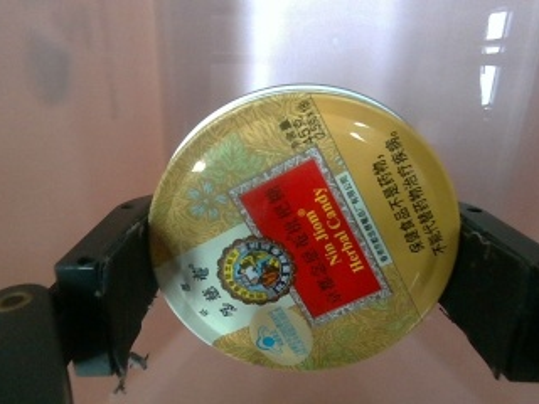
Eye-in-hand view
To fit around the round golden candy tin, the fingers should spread 68 millimetres.
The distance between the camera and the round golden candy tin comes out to 79 millimetres.
